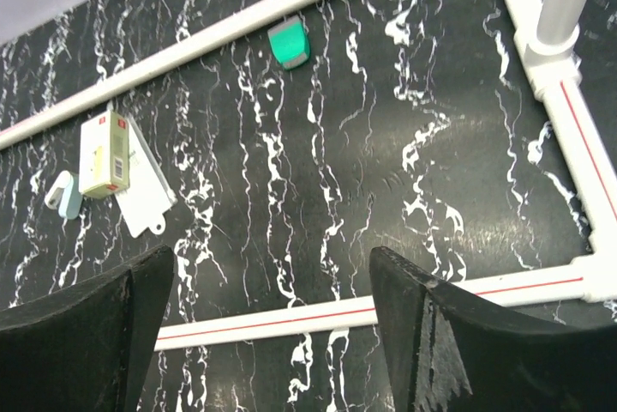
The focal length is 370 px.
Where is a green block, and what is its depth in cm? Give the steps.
Position in the image: (287, 36)
Endpoints: (272, 50), (307, 37)
Size in the image = √((307 - 272)² + (50 - 37)²) = 37 px
True size ≈ 4.3 cm
Depth = focal length × true size / size in the image = 370 × 4.3 / 37 = 43.0 cm
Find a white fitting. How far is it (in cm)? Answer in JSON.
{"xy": [140, 68], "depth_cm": 53.6}
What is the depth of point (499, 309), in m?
0.083
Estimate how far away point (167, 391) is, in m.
0.419
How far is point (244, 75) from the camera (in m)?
0.480
